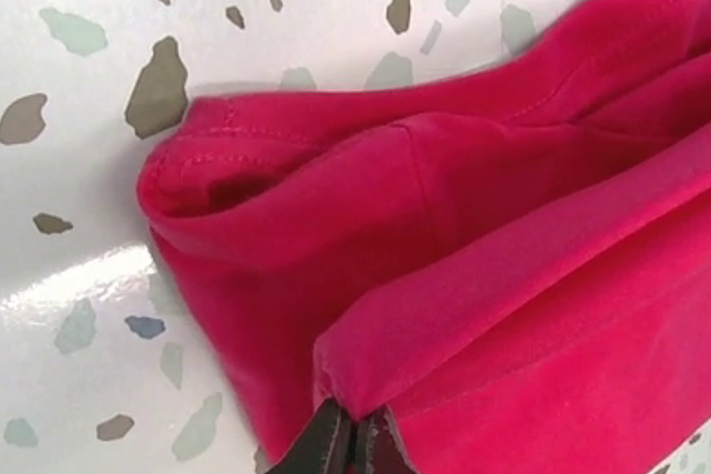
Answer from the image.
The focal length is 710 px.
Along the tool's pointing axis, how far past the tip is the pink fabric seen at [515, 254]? Approx. 1.4 inches.
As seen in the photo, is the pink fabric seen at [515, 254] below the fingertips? No.
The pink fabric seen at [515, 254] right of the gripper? Yes.
